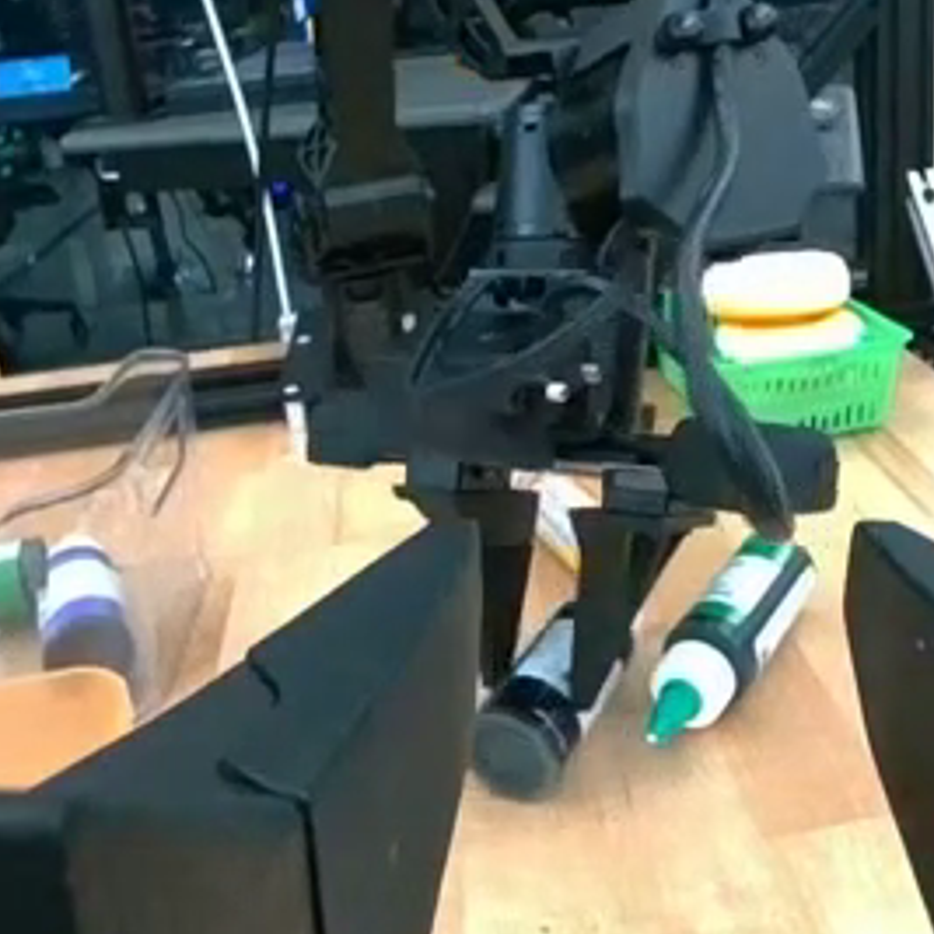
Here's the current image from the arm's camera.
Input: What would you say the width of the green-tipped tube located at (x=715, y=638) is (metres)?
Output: That'd be about 0.034 m.
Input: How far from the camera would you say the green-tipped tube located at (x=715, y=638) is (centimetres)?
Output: Approximately 40.7 cm.
